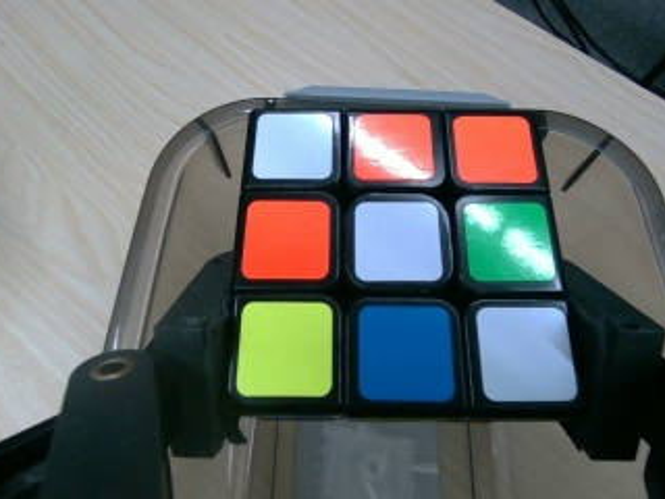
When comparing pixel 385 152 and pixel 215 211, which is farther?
pixel 215 211

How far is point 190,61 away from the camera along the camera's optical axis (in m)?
0.336

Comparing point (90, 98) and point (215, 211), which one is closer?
point (215, 211)

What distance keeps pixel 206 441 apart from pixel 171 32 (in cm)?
35.5

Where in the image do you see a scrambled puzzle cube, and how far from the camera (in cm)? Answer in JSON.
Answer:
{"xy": [402, 256], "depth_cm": 8.0}

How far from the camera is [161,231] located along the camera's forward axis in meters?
0.136

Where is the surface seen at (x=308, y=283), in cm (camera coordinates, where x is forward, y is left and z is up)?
(7.9, 0.4, -0.6)

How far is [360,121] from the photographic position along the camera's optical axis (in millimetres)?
90

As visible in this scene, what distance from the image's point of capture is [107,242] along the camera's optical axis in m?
0.276

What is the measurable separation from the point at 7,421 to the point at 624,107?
0.436 m

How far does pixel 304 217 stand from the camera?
0.083 meters

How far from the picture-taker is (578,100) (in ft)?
1.066

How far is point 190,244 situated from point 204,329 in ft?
0.303

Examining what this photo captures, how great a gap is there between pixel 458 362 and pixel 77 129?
12.66 inches

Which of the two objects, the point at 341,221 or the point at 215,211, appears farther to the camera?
the point at 215,211

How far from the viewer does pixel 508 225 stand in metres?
0.082

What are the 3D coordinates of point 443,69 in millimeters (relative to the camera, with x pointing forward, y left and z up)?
(334, -83, 134)

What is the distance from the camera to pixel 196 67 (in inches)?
13.12
